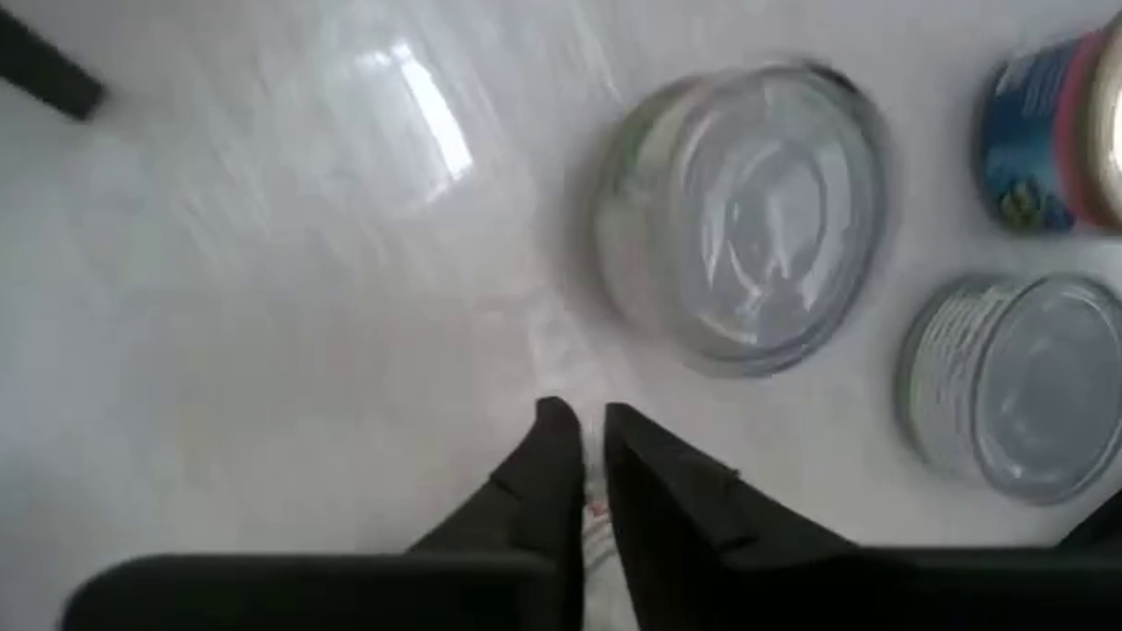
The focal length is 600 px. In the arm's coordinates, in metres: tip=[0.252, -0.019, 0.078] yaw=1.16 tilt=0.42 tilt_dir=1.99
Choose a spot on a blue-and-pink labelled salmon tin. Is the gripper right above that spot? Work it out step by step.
Blue-and-pink labelled salmon tin: pixel (1052, 161)
Spot straight below the gripper: (502, 370)
Gap right in the picture ≈ 0.179 m
Gap up in the picture ≈ 0.069 m
Picture right, in the arm's axes = (cos(yaw), sin(yaw)) = (cos(1.16), sin(1.16)) = (0.399, 0.917)
Picture up, in the arm's axes = (-sin(yaw), cos(yaw)) = (-0.917, 0.399)
Move = gap right × picture right + gap up × picture up = 0.179 × (0.399, 0.917) + 0.069 × (-0.917, 0.399) = (0.008, 0.192) m
New position = tip + move = (0.252, -0.019) + (0.008, 0.192) = (0.260, 0.173) m
Length of the move = √(0.008² + 0.192²) = 0.192 m
Lined up (within 0.02 m)? 0.192 ≥ 0.02, so no
